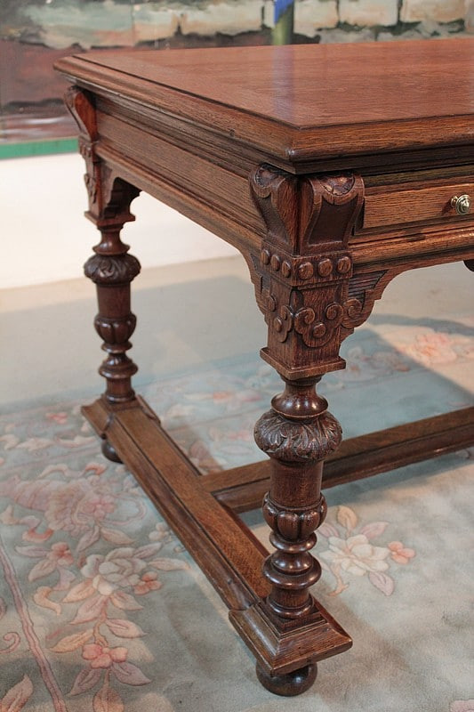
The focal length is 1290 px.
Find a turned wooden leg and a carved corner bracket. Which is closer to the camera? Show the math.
Turned wooden leg: pixel (295, 508), depth ≈ 178.5 cm
Carved corner bracket: pixel (305, 267), depth ≈ 157.7 cm
Compare the depths: 157.7 < 178.5
Closer to the camera: carved corner bracket
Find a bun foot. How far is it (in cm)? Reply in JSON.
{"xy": [288, 680], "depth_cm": 186.3}
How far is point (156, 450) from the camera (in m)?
2.364
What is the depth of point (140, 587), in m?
2.097
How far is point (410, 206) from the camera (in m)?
1.633
